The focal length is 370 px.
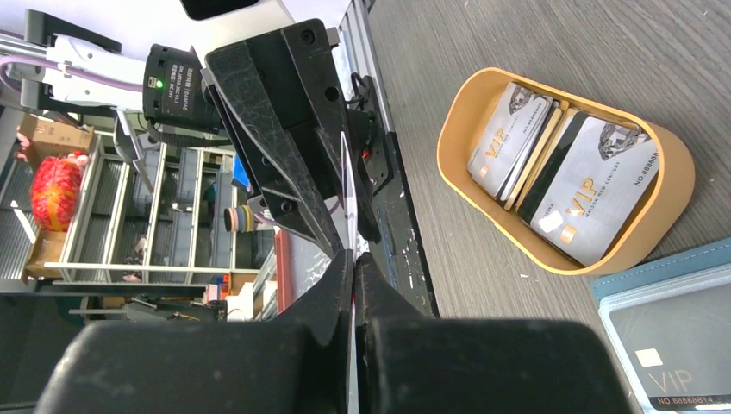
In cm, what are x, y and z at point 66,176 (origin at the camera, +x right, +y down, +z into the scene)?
(-284.5, -34.2, 356.6)

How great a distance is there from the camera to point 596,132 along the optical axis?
0.786ft

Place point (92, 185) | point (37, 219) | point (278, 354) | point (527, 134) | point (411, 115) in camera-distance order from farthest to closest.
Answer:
point (92, 185)
point (37, 219)
point (411, 115)
point (527, 134)
point (278, 354)

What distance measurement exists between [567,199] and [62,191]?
14.488 feet

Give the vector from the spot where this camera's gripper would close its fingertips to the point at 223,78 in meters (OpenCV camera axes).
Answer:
(-0.063, -0.082, 0.029)

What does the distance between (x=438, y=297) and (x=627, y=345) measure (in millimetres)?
195

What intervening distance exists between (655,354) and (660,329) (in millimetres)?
14

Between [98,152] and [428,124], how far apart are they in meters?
4.446

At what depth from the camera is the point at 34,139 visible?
3581 mm

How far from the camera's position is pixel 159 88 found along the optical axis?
26.5 cm

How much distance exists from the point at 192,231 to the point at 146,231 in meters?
0.440

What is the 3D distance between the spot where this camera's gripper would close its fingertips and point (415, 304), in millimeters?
300

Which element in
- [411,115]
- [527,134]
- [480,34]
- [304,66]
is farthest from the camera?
[411,115]

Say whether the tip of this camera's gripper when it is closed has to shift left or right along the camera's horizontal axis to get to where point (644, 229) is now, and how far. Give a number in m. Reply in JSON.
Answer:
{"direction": "right", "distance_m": 0.154}

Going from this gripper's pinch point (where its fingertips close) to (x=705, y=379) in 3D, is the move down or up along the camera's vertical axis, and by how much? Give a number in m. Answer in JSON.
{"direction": "down", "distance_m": 0.065}

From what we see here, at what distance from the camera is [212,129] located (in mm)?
285

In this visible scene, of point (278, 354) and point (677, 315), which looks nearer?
point (278, 354)

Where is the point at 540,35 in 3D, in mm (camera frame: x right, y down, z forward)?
(150, -147, 309)

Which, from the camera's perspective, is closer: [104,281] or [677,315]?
[677,315]

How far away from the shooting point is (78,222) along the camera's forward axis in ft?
11.568

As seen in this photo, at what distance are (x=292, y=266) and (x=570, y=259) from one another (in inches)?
27.00

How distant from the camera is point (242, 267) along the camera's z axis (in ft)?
13.385

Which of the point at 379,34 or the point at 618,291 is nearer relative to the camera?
the point at 618,291

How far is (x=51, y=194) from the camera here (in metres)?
3.453

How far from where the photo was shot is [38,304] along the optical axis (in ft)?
12.366

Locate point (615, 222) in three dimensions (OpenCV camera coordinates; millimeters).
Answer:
(154, 6, 223)

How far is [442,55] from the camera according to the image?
0.431m
